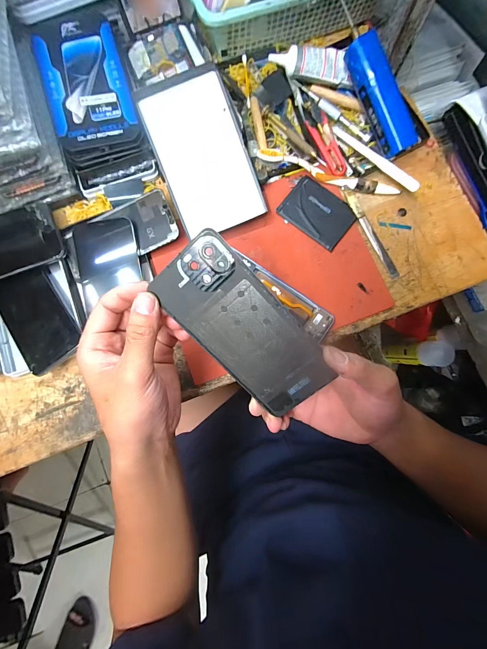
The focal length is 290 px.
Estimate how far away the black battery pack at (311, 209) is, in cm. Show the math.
Edges: (289, 192), (346, 233)
Physical size ≈ 8.7 cm
Apparent size = √((346 − 289)² + (233 − 192)²) = 70 px
Distance = focal length × physical size ÷ apparent size = 290 × 8.7 ÷ 70 = 36.0 cm
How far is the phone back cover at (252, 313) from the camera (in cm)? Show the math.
Edges: (177, 255), (310, 397)
Physical size ≈ 15.4 cm
Apparent size = √((310 − 177)² + (397 − 255)²) = 195 px
Distance = focal length × physical size ÷ apparent size = 290 × 15.4 ÷ 195 = 22.9 cm
